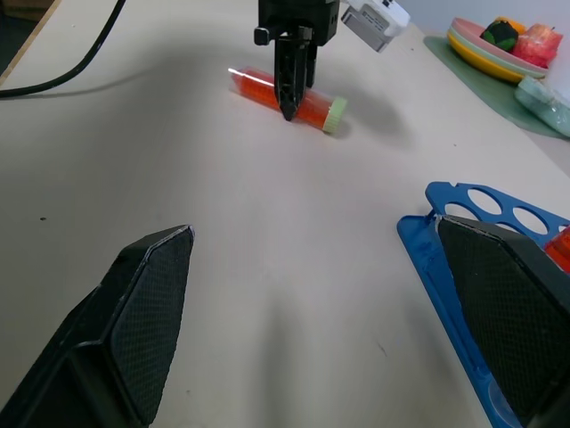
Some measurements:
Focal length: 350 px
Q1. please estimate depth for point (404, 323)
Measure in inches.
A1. Roughly 8.4 inches.

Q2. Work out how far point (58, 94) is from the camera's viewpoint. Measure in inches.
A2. Roughly 10.4 inches.

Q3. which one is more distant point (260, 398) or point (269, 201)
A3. Point (269, 201).

